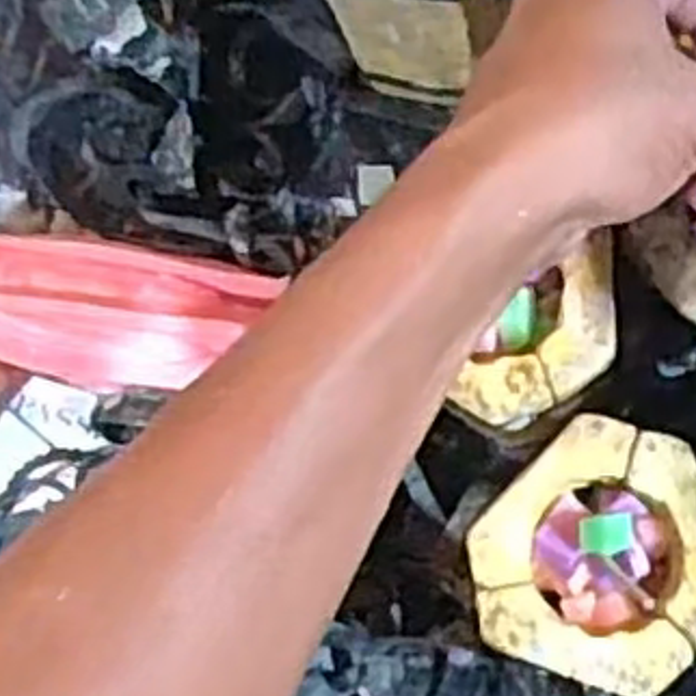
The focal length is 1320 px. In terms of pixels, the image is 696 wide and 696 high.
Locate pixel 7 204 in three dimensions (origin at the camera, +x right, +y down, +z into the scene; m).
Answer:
(-0.160, -0.068, 0.639)

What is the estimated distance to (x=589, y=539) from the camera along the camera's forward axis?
0.444m

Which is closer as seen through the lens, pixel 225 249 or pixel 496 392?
pixel 496 392

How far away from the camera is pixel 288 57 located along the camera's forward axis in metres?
0.629

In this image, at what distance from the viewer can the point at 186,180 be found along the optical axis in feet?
1.980

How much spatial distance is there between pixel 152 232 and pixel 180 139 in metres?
0.055

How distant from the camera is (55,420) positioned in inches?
24.45

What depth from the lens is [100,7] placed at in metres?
0.591

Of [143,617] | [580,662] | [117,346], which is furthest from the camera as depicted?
[117,346]

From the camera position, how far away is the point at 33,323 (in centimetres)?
59.2

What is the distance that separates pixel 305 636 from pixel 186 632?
3.8cm

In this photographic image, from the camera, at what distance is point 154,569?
333 mm

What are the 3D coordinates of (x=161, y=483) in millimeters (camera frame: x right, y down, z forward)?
(-47, 34, 340)

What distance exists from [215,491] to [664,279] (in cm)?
19.4

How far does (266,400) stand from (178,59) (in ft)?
1.002

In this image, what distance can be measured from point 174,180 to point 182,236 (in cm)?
3.3

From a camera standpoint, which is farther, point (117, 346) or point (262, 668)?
point (117, 346)

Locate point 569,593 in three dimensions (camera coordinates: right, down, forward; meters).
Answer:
(0.079, 0.087, 0.466)

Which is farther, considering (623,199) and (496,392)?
(496,392)

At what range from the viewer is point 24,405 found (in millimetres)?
617

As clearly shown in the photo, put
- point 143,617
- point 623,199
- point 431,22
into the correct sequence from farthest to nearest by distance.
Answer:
1. point 431,22
2. point 623,199
3. point 143,617

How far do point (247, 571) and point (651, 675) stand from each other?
0.170 metres

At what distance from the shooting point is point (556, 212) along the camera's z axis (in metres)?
0.362
